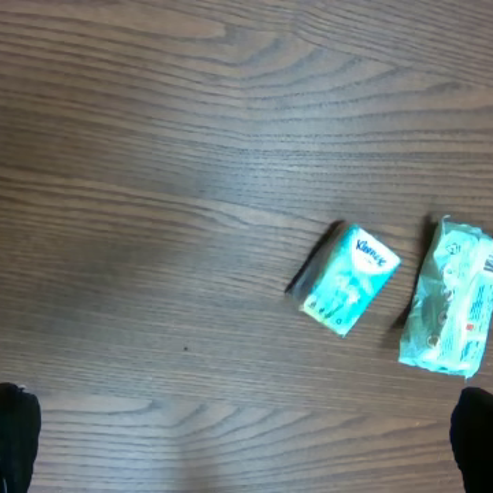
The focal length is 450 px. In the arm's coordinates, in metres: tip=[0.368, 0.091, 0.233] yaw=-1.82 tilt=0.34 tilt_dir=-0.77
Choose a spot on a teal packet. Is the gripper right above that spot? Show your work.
Teal packet: at (469, 259)
Where the gripper would land: (185, 239)
Gap right in the image ≈ 0.217 m
Gap up in the image ≈ -0.016 m
Image right, in the arm's axes = (cos(yaw), sin(yaw)) = (cos(-1.82), sin(-1.82)) = (-0.247, -0.969)
Image up, in the arm's axes = (-sin(yaw), cos(yaw)) = (0.969, -0.247)
Move = gap right × image right + gap up × image up = 0.217 × (-0.247, -0.969) + (-0.016) × (0.969, -0.247) = (-0.069, -0.206) m
New position = tip + move = (0.368, 0.091) + (-0.069, -0.206) = (0.299, -0.115) m
Length of the move = √((-0.069)² + (-0.206)²) = 0.217 m
Lined up (within 0.02 m)? 0.217 ≥ 0.02, so no
